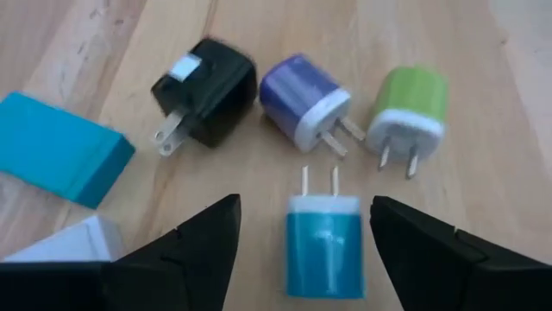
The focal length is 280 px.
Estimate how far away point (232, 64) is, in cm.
12.2
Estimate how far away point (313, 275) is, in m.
0.092
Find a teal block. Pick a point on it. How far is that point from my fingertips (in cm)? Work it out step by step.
Where the fingertips would meet: at (304, 203), depth ≈ 10.9 cm
Teal block: at (56, 148), depth ≈ 11.9 cm
Forward = object depth - fingertip depth = 11.9 - 10.9 = 1.0 cm
Right of the fingertips ≈ -10.6 cm
Down from the fingertips ≈ -2.2 cm
Total distance = sqrt(forward^2 + right^2 + down^2) = sqrt(1.0^2 + (-10.6)^2 + (-2.2)^2) = 10.9 cm
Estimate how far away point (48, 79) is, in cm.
15.2
